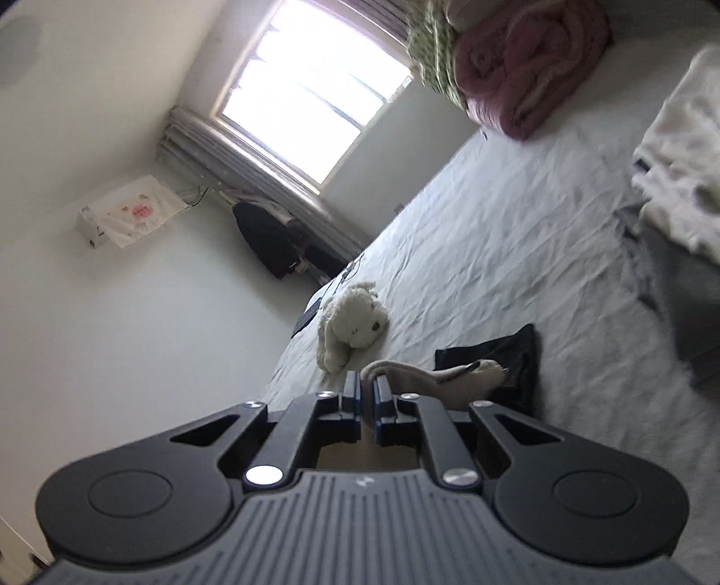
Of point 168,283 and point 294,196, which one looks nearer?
point 168,283

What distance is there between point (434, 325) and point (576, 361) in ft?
1.004

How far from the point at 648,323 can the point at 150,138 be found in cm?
346.1

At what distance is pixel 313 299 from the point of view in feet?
6.798

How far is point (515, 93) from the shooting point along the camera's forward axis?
2.170 feet

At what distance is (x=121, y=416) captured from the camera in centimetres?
147.7

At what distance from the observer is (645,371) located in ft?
0.562

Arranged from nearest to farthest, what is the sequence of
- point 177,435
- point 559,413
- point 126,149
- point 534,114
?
1. point 177,435
2. point 559,413
3. point 534,114
4. point 126,149

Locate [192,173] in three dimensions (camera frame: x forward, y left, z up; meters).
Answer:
(2.718, 1.608, 1.184)

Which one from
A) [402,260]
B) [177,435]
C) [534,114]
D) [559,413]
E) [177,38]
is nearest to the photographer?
[177,435]

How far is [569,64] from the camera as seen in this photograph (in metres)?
0.554

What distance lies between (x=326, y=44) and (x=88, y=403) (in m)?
3.022

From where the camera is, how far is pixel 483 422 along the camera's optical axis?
7.5 cm

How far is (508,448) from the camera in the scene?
0.201ft

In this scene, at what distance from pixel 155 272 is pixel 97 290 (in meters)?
0.486

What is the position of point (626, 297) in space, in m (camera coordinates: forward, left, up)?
(0.226, -0.231, 0.001)

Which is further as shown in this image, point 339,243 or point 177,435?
point 339,243

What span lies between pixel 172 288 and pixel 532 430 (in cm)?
252.1

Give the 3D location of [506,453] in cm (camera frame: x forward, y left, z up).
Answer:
(6.0, -3.0, -3.3)

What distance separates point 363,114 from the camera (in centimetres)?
241.5

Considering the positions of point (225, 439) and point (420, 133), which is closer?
point (225, 439)

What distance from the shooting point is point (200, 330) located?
2135 millimetres

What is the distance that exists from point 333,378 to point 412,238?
0.503 metres
